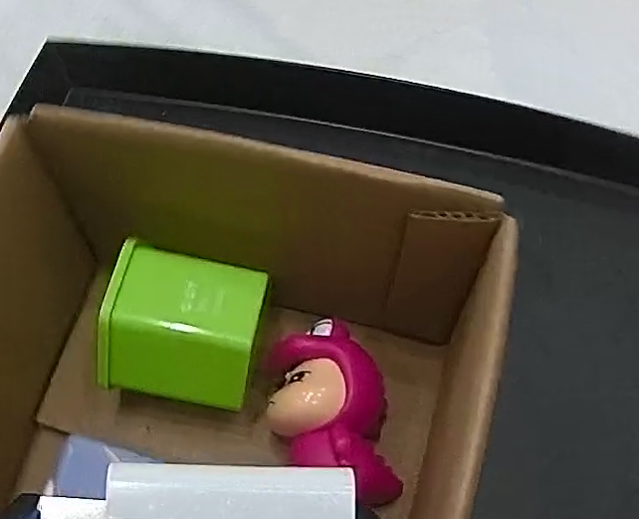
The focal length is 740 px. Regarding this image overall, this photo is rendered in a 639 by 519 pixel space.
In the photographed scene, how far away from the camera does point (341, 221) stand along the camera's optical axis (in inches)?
8.86

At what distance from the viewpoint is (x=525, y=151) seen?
32.1 centimetres

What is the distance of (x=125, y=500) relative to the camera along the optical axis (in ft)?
0.370

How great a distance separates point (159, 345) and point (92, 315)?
0.059m

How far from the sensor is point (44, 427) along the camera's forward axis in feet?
0.851

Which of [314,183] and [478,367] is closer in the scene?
[478,367]

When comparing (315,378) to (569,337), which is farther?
(569,337)

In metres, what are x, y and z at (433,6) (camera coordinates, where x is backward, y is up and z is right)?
(-0.393, 0.140, 0.066)

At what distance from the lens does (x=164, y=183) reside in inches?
9.05

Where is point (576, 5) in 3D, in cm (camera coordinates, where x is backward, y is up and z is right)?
(-39.7, 14.8, 15.3)

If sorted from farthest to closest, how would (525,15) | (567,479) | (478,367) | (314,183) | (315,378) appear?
(525,15)
(567,479)
(315,378)
(314,183)
(478,367)

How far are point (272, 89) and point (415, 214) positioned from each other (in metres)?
0.136

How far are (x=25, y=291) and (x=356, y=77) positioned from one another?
16.2 cm

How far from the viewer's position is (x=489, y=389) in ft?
0.589

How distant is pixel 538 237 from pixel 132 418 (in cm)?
18.5

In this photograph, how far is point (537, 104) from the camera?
363 mm

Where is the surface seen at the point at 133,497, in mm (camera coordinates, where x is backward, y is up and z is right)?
(-113, -39, -30)

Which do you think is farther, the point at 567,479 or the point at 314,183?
the point at 567,479

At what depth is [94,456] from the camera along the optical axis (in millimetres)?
214

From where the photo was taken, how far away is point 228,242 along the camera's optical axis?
0.248 m

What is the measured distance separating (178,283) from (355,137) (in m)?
0.131

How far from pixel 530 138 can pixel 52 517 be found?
262mm

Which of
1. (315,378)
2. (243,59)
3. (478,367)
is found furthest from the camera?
(243,59)
